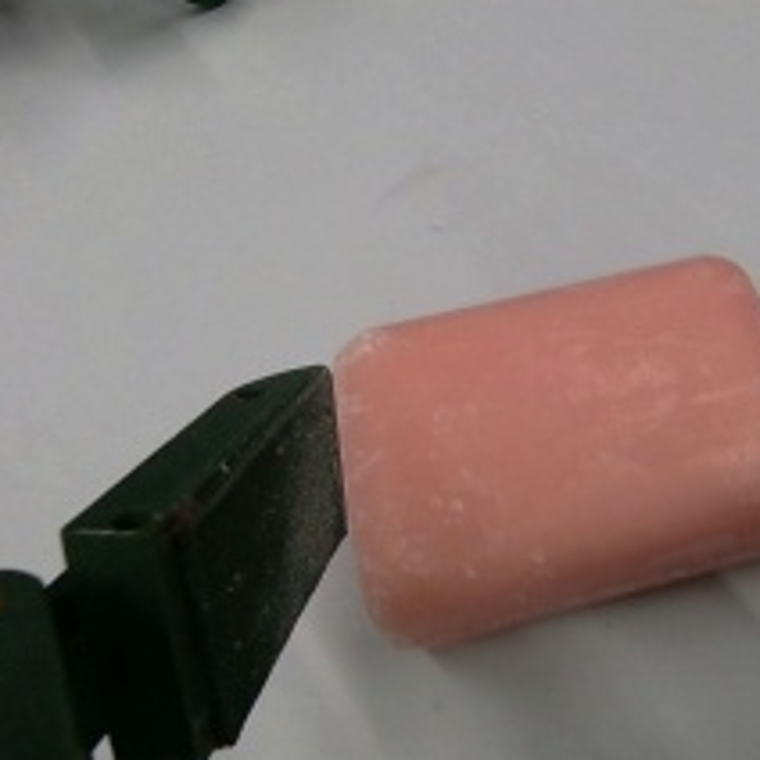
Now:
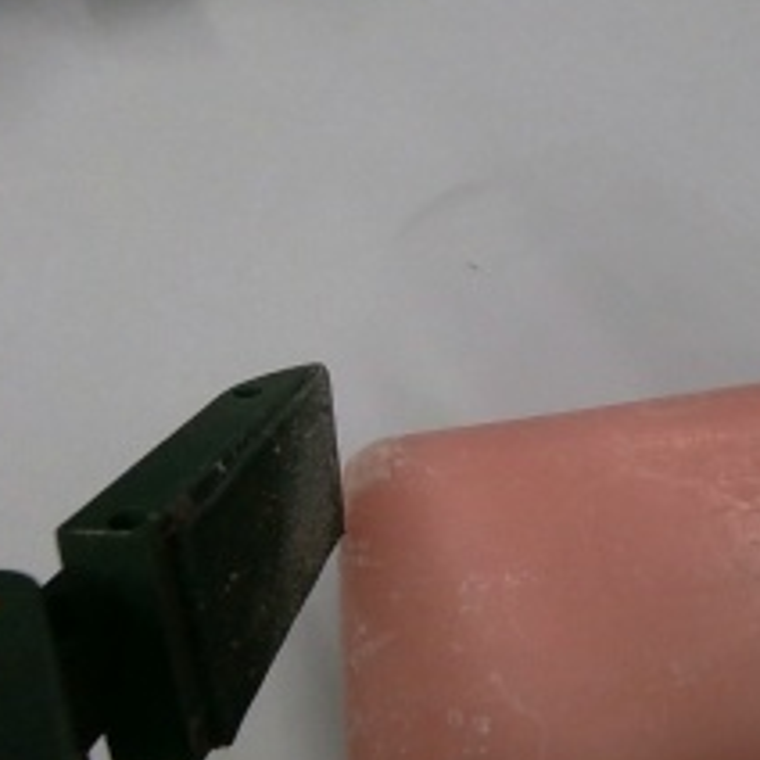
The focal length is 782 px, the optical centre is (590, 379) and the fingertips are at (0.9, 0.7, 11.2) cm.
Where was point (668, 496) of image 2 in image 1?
[589, 343]
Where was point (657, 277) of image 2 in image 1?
[588, 223]
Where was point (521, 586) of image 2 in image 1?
[480, 412]
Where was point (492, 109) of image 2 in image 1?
[445, 108]
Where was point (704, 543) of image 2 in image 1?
[618, 371]
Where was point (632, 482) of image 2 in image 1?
[561, 336]
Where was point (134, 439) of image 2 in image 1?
[157, 408]
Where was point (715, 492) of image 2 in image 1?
[625, 338]
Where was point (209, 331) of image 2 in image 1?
[220, 301]
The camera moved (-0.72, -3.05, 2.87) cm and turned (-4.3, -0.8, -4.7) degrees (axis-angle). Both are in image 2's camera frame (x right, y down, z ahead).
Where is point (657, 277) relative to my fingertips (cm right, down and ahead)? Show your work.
In image 1: (588, 223)
Lens distortion: small
With the camera's turn undone = (588, 223) rotated by (4.3, 0.8, 4.7) degrees = (614, 162)
Disparity in y = 162 - 277 = -115 px
Pixels from centre = 162 - 379 = -217 px
Depth = (focal length * move down - pixels from centre * move ahead) / disparity = (782 * (-3.05) - (-217) * 2.87) / (-115) = (-2385.1 - (-622.79)) / (-115) = -1762.31 / (-115) = 15.3 cm
Right of the camera = (x - centre x) * depth / focal length = (657 - 590) * 15.3 / 782 = 1.3 cm
Down from the camera = (y - centre y) * depth / focal length = (277 - 379) * 15.3 / 782 = -2.0 cm
Offset = (right, down, depth) - fingertips = (1.3, -2.0, 15.3) - (0.9, 0.7, 11.2) = (0.4, -2.7, 4.1) cm
Is that point where the fingertips would close? no
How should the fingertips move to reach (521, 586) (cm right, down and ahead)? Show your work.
In image 1: (480, 412)
Lens distortion: small
With the camera's turn undone = (480, 412) rotated by (4.3, 0.8, 4.7) degrees = (491, 345)
Disparity in y = 345 - 586 = -241 px
Pixels from centre = 345 - 379 = -34 px
Depth = (focal length * move down - pixels from centre * move ahead) / disparity = (782 * (-3.05) - (-34) * 2.87) / (-241) = (-2385.1 - (-97.58)) / (-241) = -2287.52 / (-241) = 9.5 cm
Right of the camera = (x - centre x) * depth / focal length = (521 - 590) * 9.5 / 782 = -0.8 cm
Down from the camera = (y - centre y) * depth / focal length = (586 - 379) * 9.5 / 782 = 2.5 cm
Offset = (right, down, depth) - fingertips = (-0.8, 2.5, 9.5) - (0.9, 0.7, 11.2) = (-1.7, 1.8, -1.7) cm
Is that point where the fingertips would close? maybe
